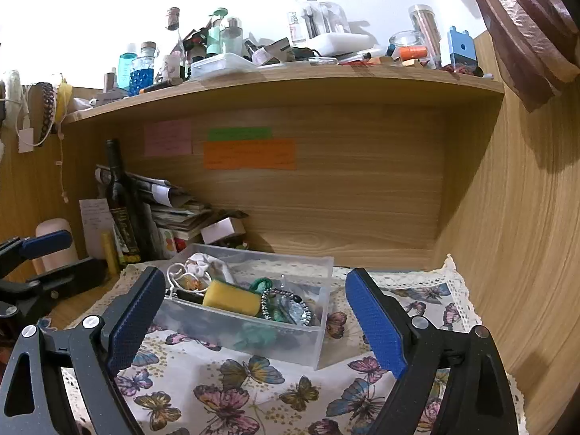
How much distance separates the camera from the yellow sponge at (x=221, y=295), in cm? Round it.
The yellow sponge at (x=221, y=295) sits about 27 cm away.

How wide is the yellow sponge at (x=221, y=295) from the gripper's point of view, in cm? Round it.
Best guess: 3 cm.

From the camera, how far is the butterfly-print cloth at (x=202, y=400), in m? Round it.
The depth is 0.21 m.

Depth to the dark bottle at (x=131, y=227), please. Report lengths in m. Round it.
Maybe 0.43 m.

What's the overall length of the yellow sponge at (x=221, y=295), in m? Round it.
I make the yellow sponge at (x=221, y=295) about 0.07 m.

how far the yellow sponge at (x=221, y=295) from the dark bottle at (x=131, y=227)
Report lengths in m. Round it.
Estimated: 0.26 m.

